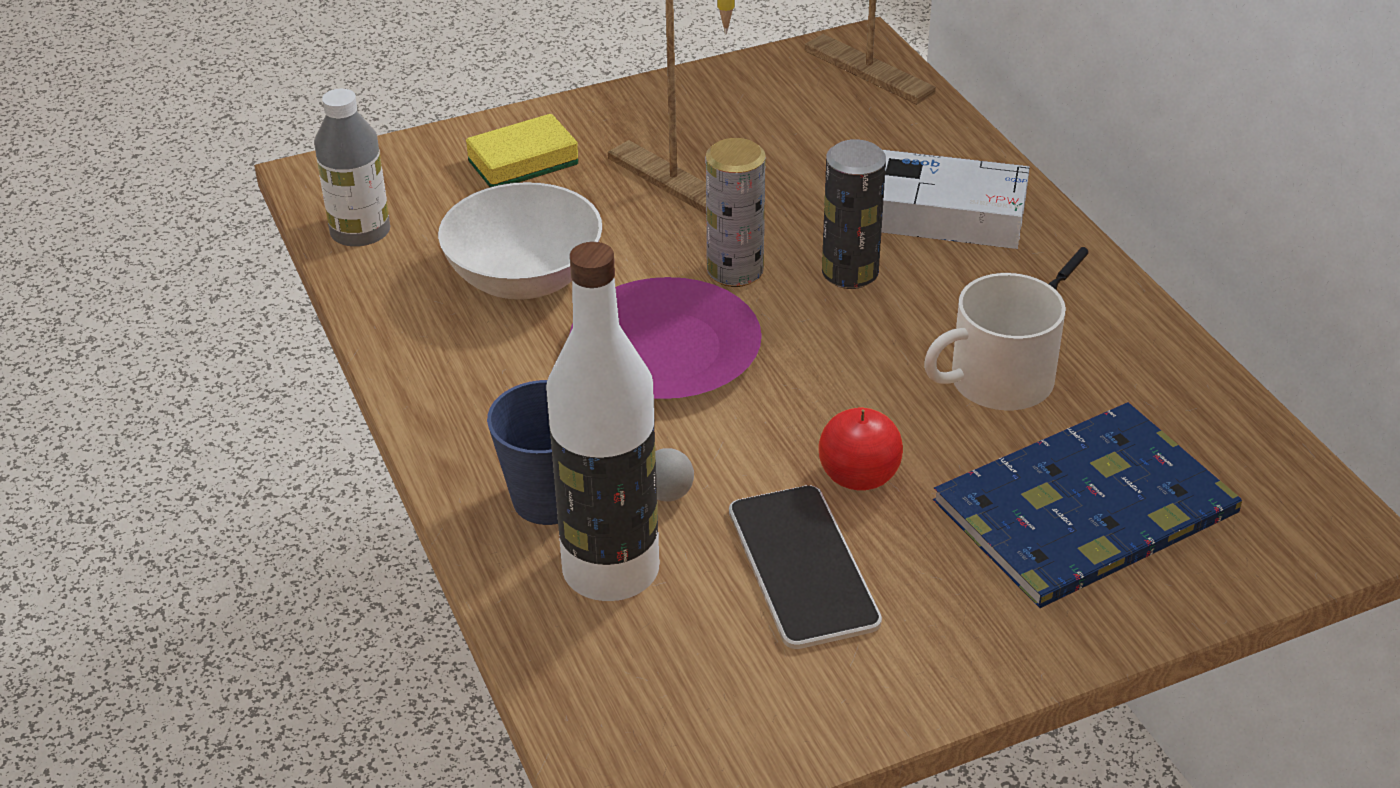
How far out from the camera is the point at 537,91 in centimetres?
317.6

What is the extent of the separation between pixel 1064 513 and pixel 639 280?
460mm

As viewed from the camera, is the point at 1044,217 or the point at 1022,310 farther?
the point at 1044,217

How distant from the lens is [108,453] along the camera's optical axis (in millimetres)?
2489

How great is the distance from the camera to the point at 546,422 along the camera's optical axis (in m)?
1.487

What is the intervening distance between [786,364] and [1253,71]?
18.89 inches

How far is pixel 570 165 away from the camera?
1.856m

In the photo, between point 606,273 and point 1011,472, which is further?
point 1011,472

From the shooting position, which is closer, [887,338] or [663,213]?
[887,338]

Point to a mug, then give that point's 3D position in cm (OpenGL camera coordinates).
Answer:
(999, 357), at (25.0, 3.0, -153.5)

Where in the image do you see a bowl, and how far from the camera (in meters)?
[518,238], 1.749 meters

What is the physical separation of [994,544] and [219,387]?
4.843 ft

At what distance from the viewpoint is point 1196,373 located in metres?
1.605

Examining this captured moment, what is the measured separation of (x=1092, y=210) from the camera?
191.4 cm

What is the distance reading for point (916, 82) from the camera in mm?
1950

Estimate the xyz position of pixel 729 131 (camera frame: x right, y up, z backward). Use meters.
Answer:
(0.031, 0.271, -1.904)

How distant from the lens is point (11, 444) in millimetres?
2505

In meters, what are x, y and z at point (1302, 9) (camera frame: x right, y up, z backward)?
(0.498, 0.318, -1.522)

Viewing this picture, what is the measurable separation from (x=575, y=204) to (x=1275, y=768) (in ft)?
2.998
